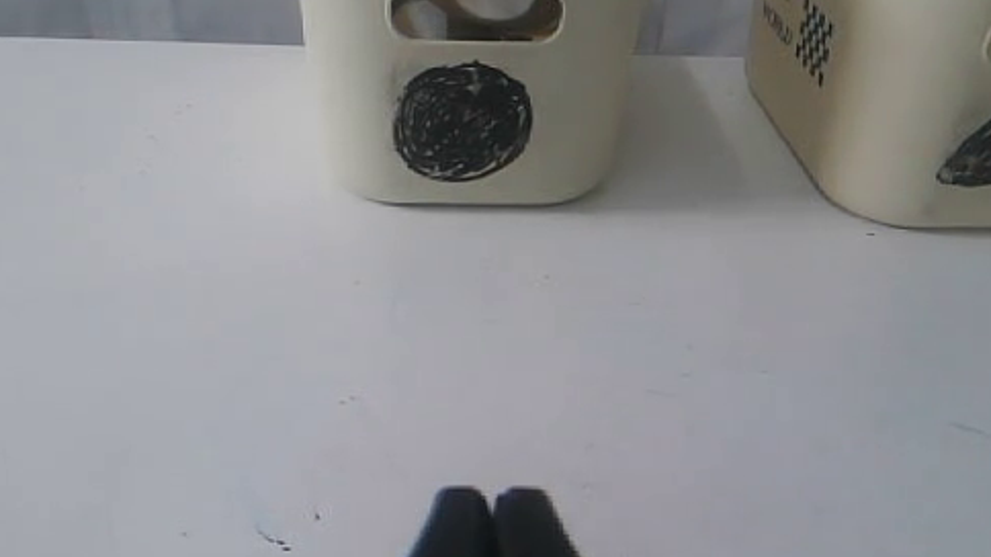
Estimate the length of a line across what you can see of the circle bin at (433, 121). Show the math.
Real size ~ 15.7 cm
Opposite edges: (304, 25), (639, 25)
Size in the image = 639 - 304 = 335 px
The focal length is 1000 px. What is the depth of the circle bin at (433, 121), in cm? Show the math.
Distance = focal length * real size / size in the image = 1000 * 15.7 / 335 = 46.9 cm
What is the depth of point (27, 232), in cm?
48.5
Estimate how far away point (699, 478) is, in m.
0.363
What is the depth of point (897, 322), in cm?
45.1
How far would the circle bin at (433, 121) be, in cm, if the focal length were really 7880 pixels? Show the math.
Distance = focal length * real size / size in the image = 7880 * 15.7 / 335 = 369.3 cm
